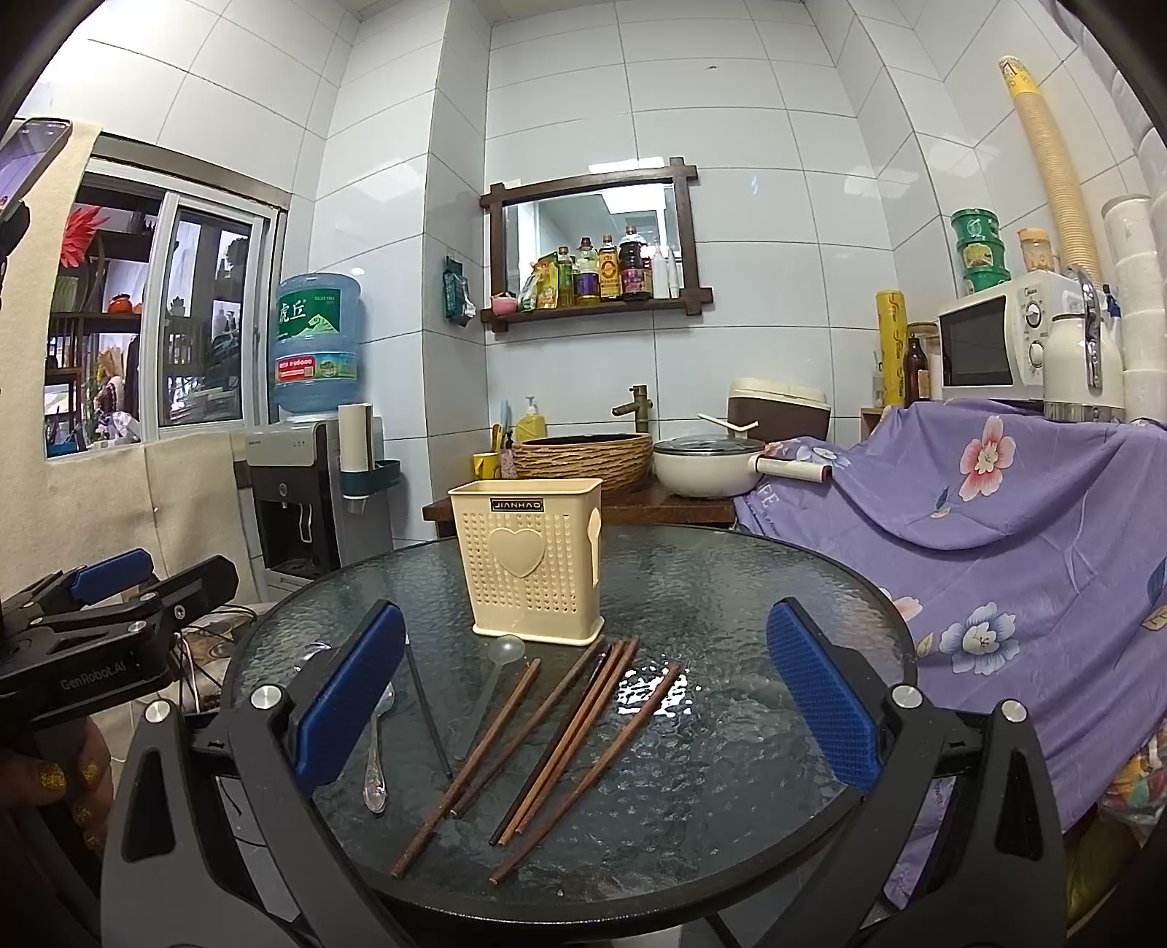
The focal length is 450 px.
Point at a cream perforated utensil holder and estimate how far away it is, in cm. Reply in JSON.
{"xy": [529, 538], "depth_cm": 41.0}
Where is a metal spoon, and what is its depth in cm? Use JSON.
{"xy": [508, 650], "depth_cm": 39.3}
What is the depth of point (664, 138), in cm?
127.6
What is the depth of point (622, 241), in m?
1.29
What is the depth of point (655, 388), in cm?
142.6
